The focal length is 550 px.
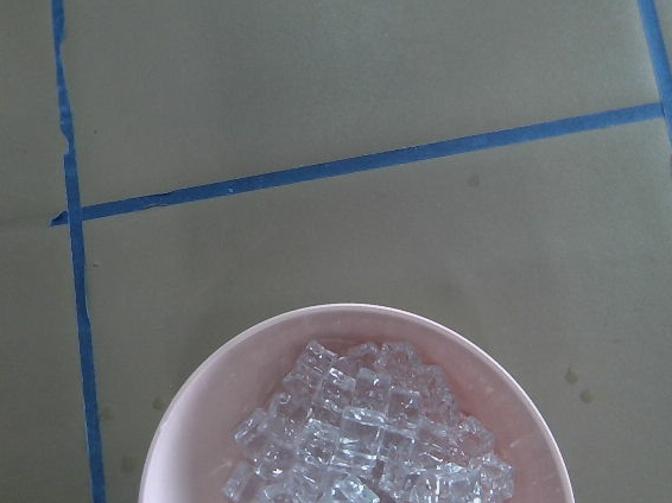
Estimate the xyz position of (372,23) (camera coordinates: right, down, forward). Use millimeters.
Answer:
(25, -158, 382)

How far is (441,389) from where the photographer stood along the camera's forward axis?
0.312m

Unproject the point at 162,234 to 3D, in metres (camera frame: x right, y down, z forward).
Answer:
(-0.121, -0.012, 0.378)

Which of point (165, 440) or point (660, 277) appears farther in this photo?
point (660, 277)

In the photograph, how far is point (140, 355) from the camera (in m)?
0.370

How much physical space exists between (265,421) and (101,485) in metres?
0.137

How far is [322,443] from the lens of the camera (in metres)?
0.305

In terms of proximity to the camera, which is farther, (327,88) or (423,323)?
(327,88)

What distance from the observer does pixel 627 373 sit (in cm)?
34.1

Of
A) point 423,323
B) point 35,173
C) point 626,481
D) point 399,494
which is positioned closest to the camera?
point 423,323

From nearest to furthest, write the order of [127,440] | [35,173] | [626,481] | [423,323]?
[423,323], [626,481], [127,440], [35,173]

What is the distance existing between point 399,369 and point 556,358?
0.107 meters

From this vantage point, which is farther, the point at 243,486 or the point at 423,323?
the point at 243,486

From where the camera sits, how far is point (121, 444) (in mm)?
364

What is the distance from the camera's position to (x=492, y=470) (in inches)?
11.79

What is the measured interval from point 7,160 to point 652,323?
45.2 centimetres

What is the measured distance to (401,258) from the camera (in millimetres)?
362

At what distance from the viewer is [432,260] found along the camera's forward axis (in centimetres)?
36.0

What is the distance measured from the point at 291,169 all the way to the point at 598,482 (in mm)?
277

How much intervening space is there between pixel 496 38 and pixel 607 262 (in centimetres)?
16.4

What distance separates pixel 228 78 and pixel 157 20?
7.1 cm

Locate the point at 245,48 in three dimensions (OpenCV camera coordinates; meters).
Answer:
(-0.064, -0.144, 0.388)

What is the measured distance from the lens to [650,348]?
342 millimetres
